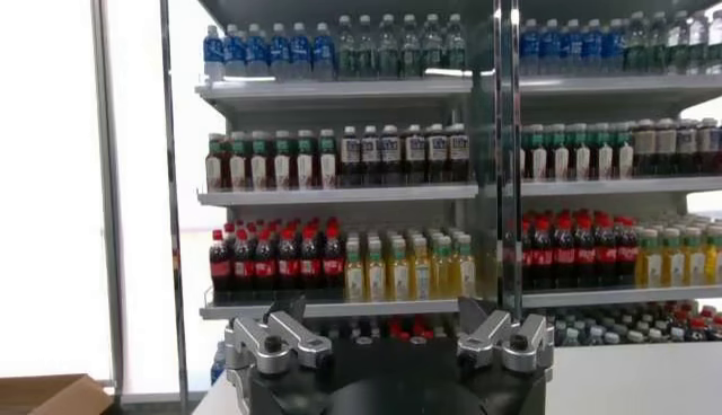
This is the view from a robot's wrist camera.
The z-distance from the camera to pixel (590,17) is 1.49 m.
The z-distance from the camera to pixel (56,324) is 1.81 m.
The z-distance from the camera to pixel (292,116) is 1.48 m.
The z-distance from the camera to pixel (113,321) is 1.78 m.
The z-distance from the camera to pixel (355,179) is 1.22 m.
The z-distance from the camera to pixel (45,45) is 1.73 m.
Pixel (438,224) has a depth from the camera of 1.51 m.
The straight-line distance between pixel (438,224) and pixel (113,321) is 1.60 m.
